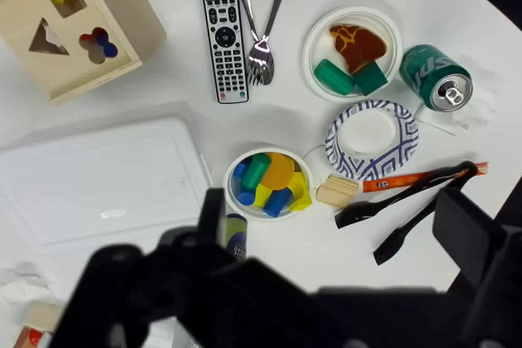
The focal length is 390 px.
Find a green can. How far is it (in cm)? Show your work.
Pixel: (436, 78)
Edges: (420, 98), (450, 58)
Size in the image = sqrt((450 - 420)^2 + (98 - 58)^2) = 50 px
True size ≈ 6.5 cm
Distance = focal length * true size / size in the image = 390 * 6.5 / 50 = 50.7 cm
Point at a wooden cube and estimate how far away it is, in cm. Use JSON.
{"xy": [72, 35], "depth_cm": 45.0}
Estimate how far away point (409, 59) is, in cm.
58.8
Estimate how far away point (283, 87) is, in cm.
63.7
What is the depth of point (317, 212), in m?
0.773
